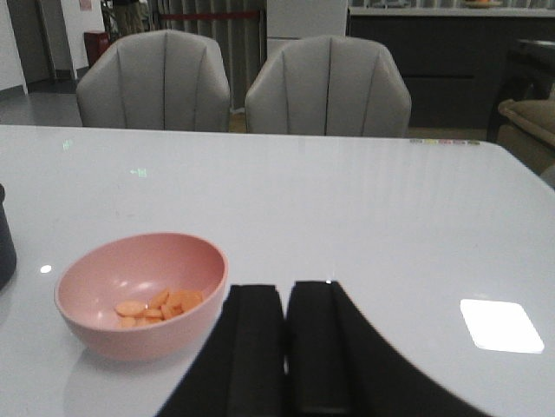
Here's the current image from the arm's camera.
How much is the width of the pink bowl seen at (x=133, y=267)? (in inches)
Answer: I'd put it at 4.9 in.
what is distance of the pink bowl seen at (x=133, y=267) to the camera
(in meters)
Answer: 0.406 m.
